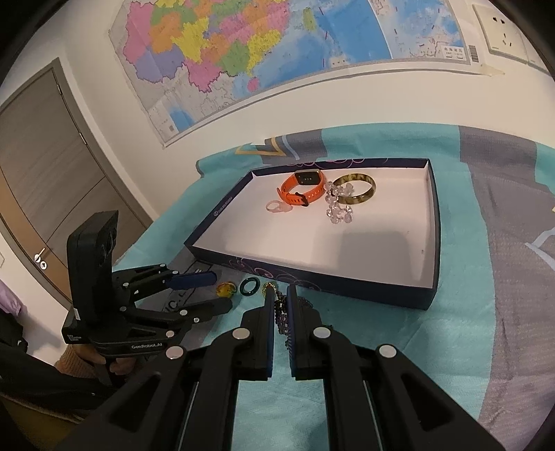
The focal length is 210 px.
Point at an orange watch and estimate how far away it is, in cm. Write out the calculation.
Pixel: (305, 177)
Edges: (285, 202), (322, 172)
Size in pixels = √((322 - 285)² + (202 - 172)²) = 48 px
Physical size ≈ 6.8 cm
Distance from the camera = focal length · physical size / size in pixels = 210 · 6.8 / 48 = 29.8 cm
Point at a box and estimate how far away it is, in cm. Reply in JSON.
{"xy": [382, 257], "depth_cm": 18.0}
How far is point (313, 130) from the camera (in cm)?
37.4
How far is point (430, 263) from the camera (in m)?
0.151
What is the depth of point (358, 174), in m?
0.273
